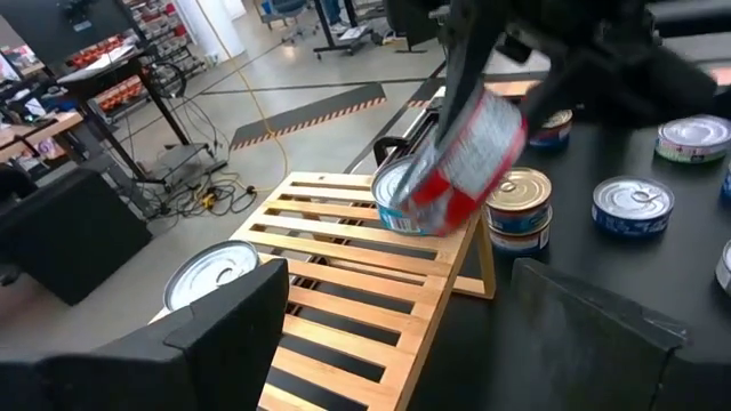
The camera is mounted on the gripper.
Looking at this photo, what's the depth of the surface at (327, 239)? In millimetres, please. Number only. 389
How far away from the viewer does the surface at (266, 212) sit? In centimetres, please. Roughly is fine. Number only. 44
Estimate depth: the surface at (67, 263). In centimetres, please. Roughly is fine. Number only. 208
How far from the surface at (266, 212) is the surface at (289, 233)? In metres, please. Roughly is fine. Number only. 0.05
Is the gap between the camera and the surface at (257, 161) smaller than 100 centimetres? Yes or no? No.
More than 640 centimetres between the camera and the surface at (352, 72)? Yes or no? No.
